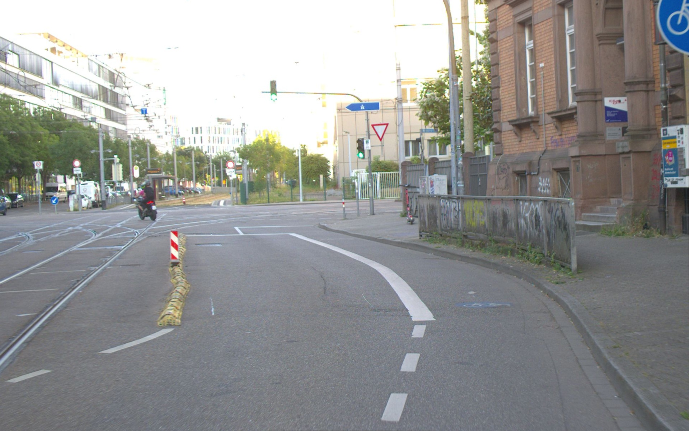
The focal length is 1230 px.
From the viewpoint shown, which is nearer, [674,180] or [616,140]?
[674,180]

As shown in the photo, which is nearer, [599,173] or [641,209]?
[641,209]

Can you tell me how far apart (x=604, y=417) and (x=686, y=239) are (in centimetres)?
1317

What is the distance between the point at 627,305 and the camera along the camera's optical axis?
44.6 feet

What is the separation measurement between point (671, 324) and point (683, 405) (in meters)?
4.02

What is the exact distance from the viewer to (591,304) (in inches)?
555

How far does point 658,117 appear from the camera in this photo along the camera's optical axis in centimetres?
2222

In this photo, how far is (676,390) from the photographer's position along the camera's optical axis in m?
8.43

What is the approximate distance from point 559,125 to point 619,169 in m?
3.56

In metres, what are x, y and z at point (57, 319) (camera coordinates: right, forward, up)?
(-3.39, 14.68, -1.29)

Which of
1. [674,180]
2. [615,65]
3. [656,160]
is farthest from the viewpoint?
[615,65]

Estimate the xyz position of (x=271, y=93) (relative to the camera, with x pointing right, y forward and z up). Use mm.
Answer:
(-2830, 49166, 4650)

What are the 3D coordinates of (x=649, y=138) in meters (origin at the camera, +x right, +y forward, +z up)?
(5.53, 22.13, 1.30)

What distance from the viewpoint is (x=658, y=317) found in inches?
485

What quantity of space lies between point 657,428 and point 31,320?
905 centimetres

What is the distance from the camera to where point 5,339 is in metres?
12.8

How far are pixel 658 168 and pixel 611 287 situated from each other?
707 centimetres

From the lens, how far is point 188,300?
16018mm

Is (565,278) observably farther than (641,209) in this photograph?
No

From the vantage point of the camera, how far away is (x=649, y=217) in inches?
867

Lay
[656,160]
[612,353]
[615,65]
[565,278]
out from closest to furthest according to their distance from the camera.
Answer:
[612,353], [565,278], [656,160], [615,65]

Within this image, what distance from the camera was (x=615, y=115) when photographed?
24.7m

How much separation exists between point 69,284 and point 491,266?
7246mm
